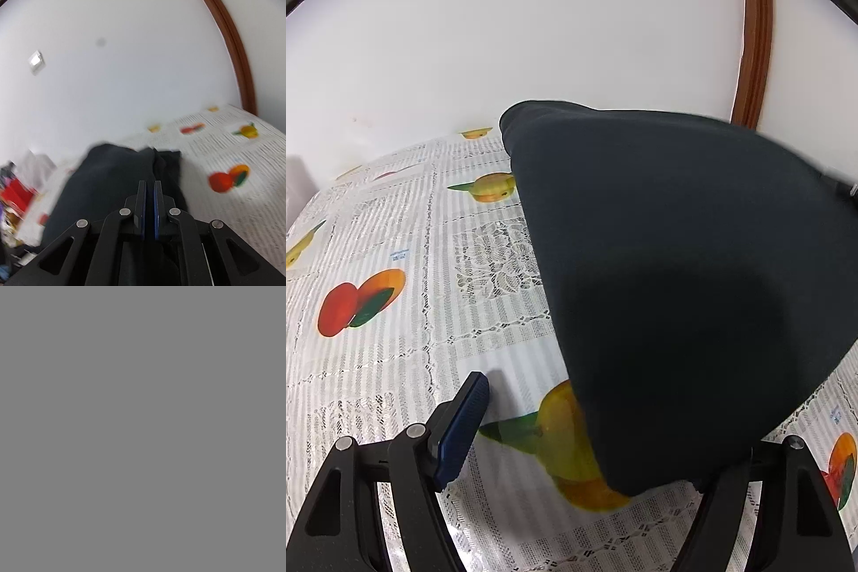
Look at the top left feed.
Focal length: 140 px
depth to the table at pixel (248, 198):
155 mm
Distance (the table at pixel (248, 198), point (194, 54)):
506 mm
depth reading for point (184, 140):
376 mm
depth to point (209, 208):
178 mm
